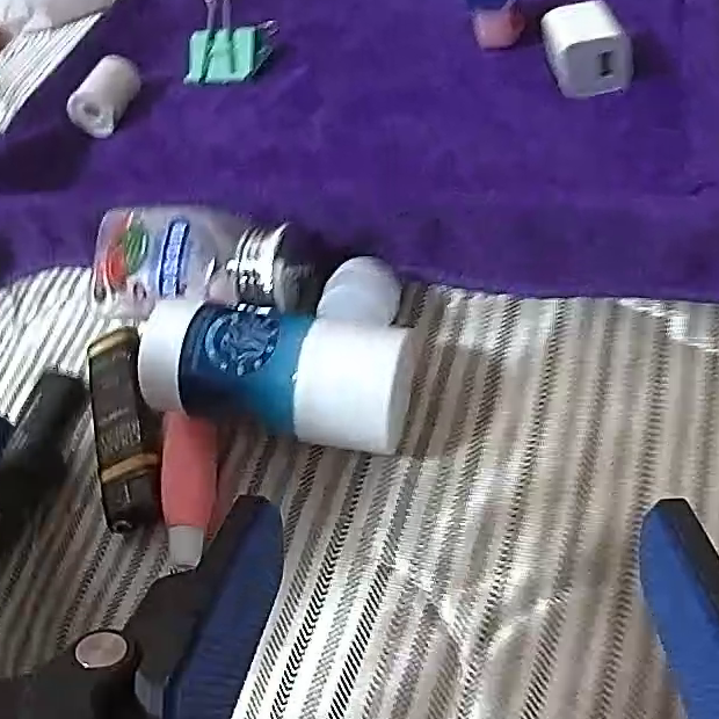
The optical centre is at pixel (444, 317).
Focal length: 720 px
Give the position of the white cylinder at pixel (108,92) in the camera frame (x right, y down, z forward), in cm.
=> (-17.7, -11.8, 31.2)
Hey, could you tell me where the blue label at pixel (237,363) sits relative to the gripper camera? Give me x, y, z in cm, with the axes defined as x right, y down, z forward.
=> (-5.9, 0.9, 18.2)
